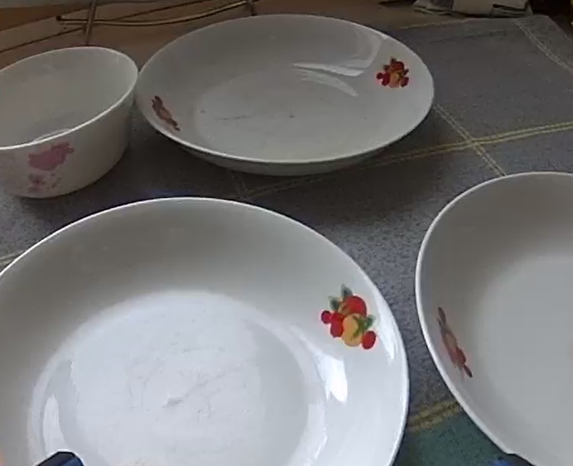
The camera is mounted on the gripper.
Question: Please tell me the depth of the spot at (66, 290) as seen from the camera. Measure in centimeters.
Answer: Roughly 26.0 cm.

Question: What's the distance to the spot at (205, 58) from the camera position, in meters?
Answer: 0.407 m from the camera.

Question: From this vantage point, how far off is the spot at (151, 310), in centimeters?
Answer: The spot at (151, 310) sits about 26.5 cm away.

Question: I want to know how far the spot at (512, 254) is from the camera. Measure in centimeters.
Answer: It's roughly 28.8 cm from the lens.

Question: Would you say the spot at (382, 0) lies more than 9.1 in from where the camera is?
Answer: Yes

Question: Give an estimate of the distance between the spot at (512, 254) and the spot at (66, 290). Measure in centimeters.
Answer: ~21.0 cm

